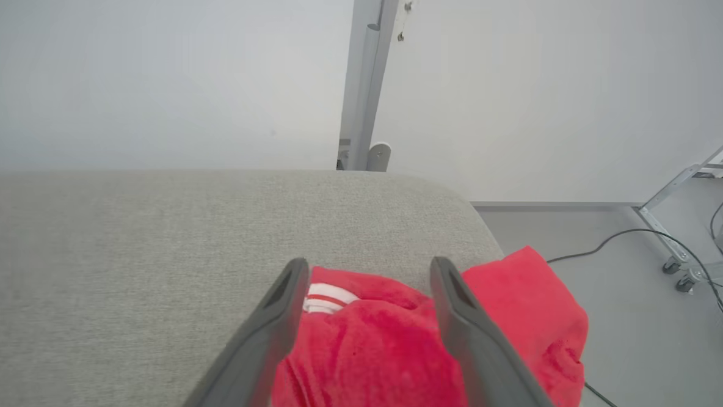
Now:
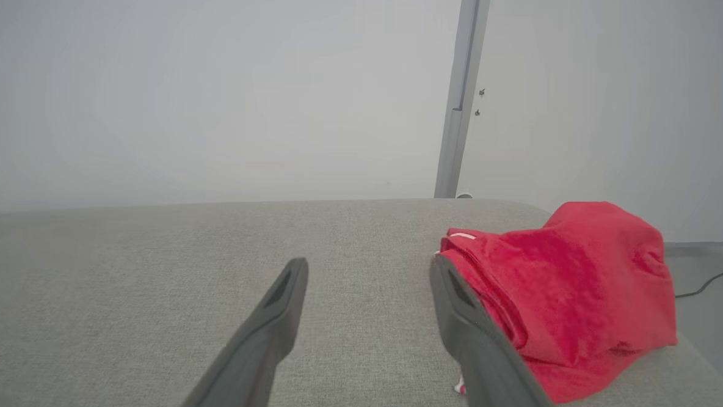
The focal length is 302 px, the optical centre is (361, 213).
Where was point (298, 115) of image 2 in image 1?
[111, 27]
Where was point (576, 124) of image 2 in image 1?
[513, 63]
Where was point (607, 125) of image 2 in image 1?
[546, 67]
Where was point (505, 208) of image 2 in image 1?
[413, 197]
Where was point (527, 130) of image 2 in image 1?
[457, 66]
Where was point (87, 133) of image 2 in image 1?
out of view
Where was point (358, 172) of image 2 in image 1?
[230, 117]
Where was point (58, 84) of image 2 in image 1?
out of view
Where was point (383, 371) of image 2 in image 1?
out of view
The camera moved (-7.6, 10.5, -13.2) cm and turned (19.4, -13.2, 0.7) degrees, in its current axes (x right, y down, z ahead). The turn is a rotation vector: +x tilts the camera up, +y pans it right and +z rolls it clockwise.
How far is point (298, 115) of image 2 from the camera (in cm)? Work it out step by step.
In image 1: (111, 27)
Lens distortion: too large to triangulate
Depth by eye ≈ 55.7 cm
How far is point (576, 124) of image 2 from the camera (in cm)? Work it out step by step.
In image 1: (513, 63)
Lens distortion: small
Without the rotation = (513, 63) rotated by (-19.4, 13.2, -0.7) degrees = (588, 161)
Disparity in y = 161 − 124 = 37 px
Pixels from centre = 161 − 213 = -52 px
Depth = (focal length × move down − pixels from centre × move ahead) / disparity = (302 × 10.5 − (-52) × (-13.2)) / 37 = (3171 − 686.4) / 37 = 2484.6 / 37 = 67.2 cm
